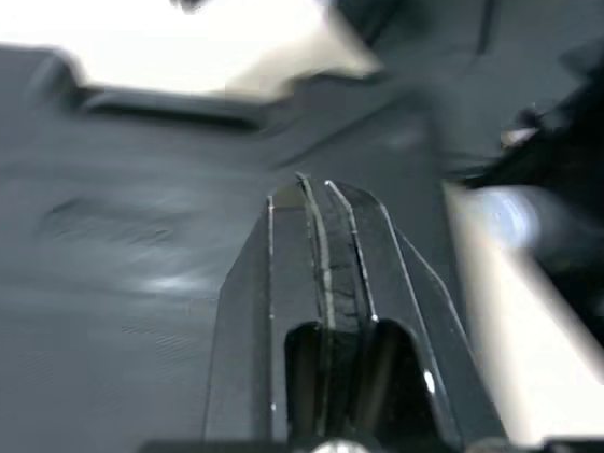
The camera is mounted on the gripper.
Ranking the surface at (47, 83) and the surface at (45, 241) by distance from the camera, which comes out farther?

surface at (47, 83)

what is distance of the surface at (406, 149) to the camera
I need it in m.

0.296

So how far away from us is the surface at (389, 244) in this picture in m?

0.069

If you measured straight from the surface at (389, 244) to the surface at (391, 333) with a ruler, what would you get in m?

0.016

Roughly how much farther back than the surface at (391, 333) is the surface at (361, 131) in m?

0.242

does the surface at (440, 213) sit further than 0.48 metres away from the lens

no

